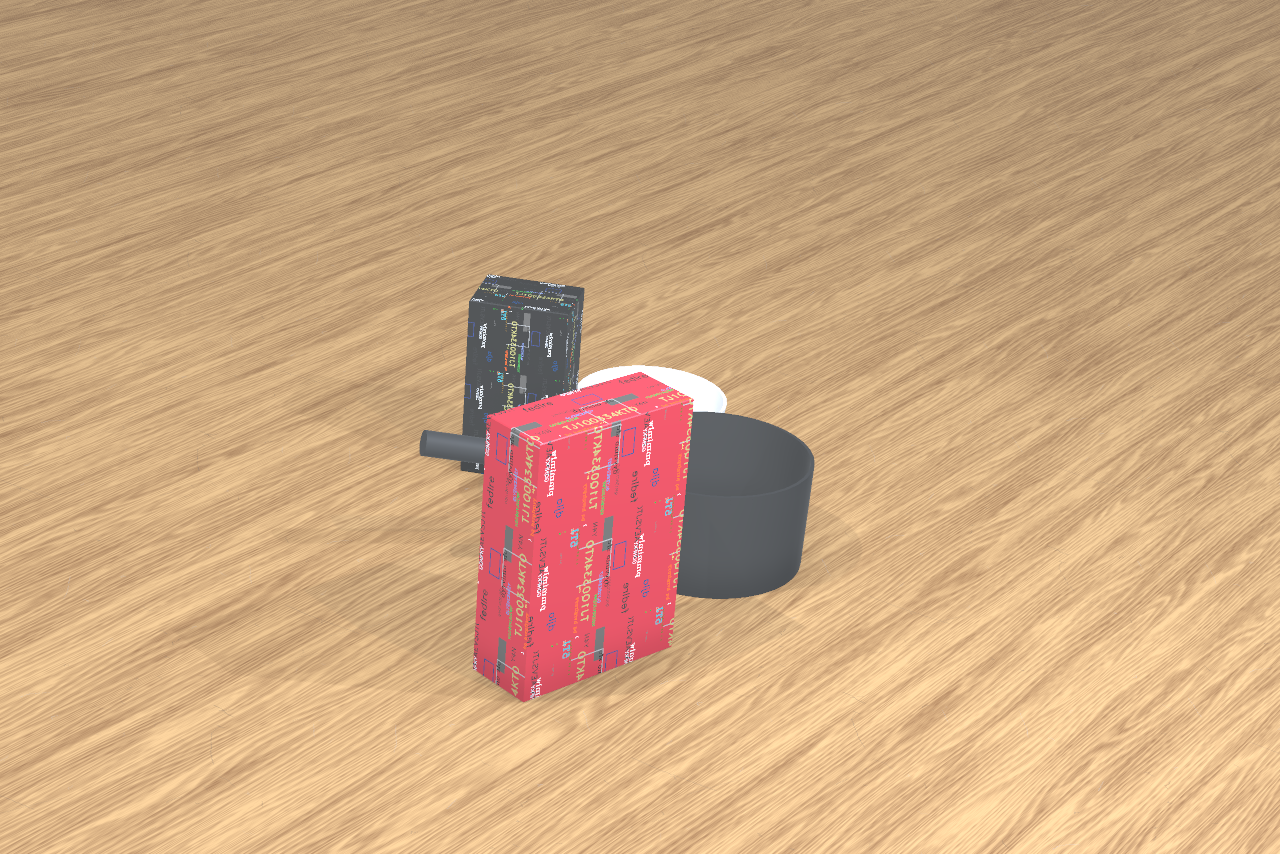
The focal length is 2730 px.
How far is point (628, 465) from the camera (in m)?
2.077
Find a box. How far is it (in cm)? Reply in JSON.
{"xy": [580, 533], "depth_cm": 206.8}
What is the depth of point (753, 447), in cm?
238.3
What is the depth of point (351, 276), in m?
2.863
